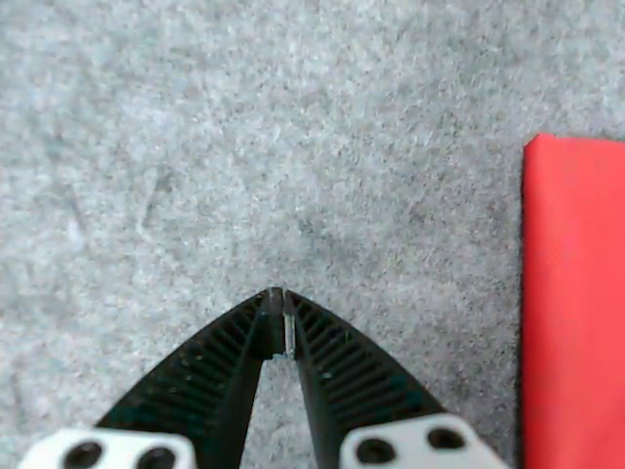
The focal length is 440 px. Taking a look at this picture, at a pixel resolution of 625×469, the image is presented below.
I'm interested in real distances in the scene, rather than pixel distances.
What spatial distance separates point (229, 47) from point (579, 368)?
142 mm

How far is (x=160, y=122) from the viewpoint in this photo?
12.9 cm

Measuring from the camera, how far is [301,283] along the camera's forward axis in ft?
0.446

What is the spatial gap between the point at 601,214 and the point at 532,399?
0.061m

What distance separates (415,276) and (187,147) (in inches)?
3.16

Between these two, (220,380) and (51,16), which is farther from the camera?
(51,16)

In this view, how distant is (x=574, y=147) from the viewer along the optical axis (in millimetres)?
138

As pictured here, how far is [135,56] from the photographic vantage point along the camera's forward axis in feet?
0.418

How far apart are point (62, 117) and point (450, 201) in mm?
118

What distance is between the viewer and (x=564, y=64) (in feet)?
0.474

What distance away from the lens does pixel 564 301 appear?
0.448 feet

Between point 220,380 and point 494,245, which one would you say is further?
point 494,245

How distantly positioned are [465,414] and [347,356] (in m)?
0.069

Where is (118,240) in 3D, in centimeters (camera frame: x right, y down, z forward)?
(-5.3, 0.3, 12.9)

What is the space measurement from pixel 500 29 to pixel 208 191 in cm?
10.5

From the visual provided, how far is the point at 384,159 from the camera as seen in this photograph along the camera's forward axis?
138 millimetres

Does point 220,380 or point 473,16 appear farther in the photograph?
point 473,16

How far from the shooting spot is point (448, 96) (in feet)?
0.458

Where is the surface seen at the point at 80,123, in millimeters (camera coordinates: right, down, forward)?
(-62, -30, 126)

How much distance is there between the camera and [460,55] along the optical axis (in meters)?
0.140

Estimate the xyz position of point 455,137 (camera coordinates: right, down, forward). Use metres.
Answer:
(0.049, -0.029, 0.140)
